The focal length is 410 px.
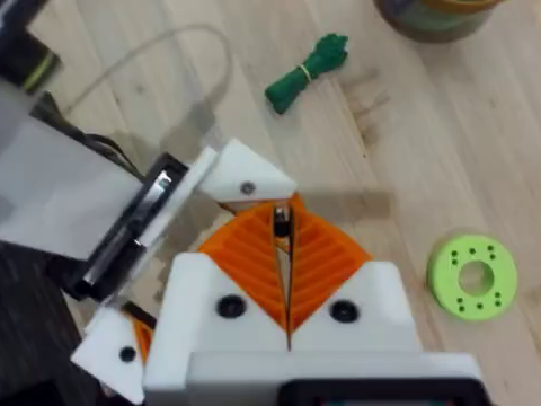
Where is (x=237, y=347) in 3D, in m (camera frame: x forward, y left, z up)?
(0.125, 0.010, -0.044)

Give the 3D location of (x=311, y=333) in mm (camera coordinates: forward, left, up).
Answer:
(127, -13, -40)

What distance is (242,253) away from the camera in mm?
167

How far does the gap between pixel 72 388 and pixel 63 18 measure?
46.11 inches

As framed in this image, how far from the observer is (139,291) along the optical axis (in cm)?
44.3

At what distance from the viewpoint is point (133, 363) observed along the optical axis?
0.26m

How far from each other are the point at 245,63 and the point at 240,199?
230 mm

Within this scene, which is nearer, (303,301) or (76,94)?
(303,301)

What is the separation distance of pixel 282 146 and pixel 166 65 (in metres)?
0.15

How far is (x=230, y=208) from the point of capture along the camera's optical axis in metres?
0.27

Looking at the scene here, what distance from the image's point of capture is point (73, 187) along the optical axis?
21.2 cm

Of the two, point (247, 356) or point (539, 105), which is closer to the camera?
point (247, 356)

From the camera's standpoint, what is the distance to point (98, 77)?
1.448ft

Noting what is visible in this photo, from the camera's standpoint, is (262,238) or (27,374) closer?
(262,238)

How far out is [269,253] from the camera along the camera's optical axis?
0.17 m

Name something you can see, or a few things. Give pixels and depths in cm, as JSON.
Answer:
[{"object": "green toy vegetable", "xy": [307, 73], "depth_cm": 41.9}]

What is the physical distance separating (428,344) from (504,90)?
0.29 m

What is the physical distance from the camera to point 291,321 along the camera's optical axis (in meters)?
0.14
